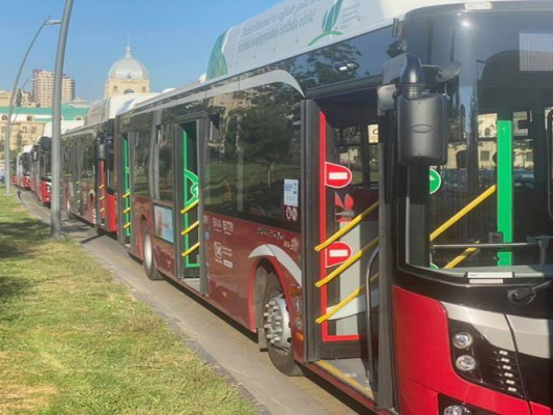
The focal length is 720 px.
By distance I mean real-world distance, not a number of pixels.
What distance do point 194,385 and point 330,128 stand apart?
2.41 metres

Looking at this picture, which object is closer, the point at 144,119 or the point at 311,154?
the point at 311,154

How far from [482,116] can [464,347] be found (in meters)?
1.22

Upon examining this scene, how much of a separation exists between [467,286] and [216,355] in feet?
13.6

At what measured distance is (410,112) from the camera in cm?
357

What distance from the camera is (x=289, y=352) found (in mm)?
6336

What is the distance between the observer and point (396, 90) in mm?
3958

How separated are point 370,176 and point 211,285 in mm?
3618

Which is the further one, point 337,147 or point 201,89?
point 201,89

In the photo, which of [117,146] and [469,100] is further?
[117,146]

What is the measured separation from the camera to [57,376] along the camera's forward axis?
6109 millimetres

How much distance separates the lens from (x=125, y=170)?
14150mm

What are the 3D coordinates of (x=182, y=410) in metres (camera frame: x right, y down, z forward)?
(-0.71, 1.52, 5.40)

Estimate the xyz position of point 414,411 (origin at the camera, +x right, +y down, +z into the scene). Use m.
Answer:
(0.76, 1.12, 3.96)

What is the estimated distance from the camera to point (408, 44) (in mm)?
3998

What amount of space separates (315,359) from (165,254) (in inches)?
215

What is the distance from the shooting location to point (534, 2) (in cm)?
383

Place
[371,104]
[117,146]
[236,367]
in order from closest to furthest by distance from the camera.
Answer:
[371,104]
[236,367]
[117,146]

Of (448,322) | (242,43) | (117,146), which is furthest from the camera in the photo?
(117,146)

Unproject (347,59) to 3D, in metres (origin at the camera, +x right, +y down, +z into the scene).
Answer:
(0.49, -1.03, 5.01)

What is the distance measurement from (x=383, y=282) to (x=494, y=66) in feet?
4.71

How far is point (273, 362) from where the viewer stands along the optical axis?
6754 millimetres

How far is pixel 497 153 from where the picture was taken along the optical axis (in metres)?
4.01
